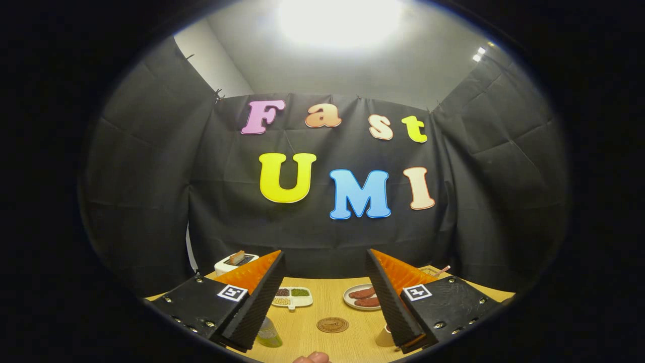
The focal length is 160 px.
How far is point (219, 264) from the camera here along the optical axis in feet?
1.341

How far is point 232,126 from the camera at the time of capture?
89.3cm

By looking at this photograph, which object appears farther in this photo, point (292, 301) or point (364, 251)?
point (364, 251)

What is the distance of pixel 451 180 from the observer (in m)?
0.860

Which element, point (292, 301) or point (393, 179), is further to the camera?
point (393, 179)

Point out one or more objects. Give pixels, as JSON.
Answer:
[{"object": "light wooden worktop", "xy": [348, 343]}]

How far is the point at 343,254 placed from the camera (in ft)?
2.523

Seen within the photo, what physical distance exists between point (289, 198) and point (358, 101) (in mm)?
922

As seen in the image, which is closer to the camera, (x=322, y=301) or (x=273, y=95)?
(x=322, y=301)

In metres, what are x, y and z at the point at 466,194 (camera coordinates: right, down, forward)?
(0.824, 0.042, 0.728)

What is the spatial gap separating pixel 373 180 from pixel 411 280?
0.832m

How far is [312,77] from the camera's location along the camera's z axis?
1.358 metres

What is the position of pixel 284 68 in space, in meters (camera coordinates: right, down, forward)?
(-0.461, -1.469, 1.275)

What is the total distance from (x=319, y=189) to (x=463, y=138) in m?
1.004

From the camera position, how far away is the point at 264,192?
812 millimetres

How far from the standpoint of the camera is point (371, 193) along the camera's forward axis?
0.862 meters

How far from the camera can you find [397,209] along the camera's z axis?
0.850m

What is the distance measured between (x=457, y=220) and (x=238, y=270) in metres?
1.084
